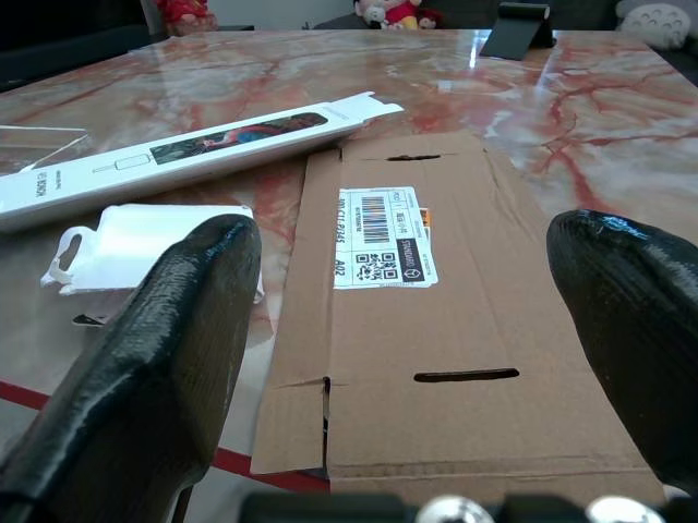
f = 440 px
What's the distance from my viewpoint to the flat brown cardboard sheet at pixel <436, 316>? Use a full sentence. The range from the camera to the flat brown cardboard sheet at pixel <436, 316> is 7.4in.
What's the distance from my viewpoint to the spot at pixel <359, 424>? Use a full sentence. The range from the camera to the spot at pixel <359, 424> is 5.9in.
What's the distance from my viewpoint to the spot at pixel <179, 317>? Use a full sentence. The range from the camera to the spot at pixel <179, 317> is 2.4in.
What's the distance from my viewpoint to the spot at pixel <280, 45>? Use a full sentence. The range from the camera to the spot at pixel <280, 45> is 31.8in.
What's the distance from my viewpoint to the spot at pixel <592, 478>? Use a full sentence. The range from the camera to the spot at pixel <592, 478> is 5.1in.
